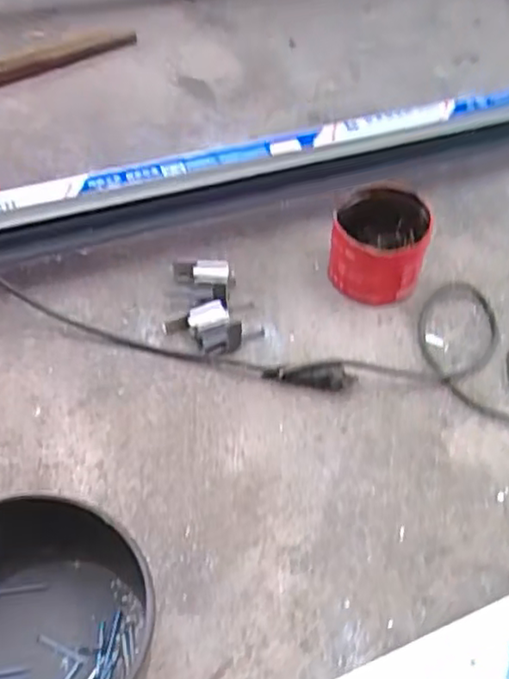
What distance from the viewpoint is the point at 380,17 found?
107.7cm

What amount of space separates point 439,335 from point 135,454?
35.3cm

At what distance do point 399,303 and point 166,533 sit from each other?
0.371 m

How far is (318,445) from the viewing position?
644mm

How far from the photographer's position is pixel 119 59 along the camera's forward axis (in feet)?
3.668

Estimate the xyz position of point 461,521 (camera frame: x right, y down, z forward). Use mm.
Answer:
(195, 172, 597)

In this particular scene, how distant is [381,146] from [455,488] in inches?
16.71

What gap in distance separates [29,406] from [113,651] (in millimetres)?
264

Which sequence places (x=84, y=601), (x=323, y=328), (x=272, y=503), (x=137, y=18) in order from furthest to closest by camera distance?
(x=137, y=18) > (x=323, y=328) > (x=272, y=503) > (x=84, y=601)

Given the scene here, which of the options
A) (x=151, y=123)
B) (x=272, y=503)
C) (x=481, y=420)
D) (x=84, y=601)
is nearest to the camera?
(x=84, y=601)

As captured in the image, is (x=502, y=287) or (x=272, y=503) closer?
(x=272, y=503)

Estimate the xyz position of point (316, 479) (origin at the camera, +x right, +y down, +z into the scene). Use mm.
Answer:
(60, 135, 623)

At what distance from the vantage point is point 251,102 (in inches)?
40.40

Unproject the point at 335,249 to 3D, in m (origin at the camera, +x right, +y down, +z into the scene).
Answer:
(0.090, -0.098, 0.740)

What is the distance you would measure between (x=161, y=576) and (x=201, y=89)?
31.97 inches

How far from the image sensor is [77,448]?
65.0cm

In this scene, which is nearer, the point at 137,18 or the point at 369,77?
the point at 369,77

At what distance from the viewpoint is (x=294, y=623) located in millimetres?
544

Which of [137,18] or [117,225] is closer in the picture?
[117,225]

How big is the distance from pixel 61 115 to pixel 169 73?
17.9 centimetres

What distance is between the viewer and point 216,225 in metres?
0.814

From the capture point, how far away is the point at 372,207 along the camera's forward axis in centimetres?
76.4

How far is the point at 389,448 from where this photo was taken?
2.134 ft
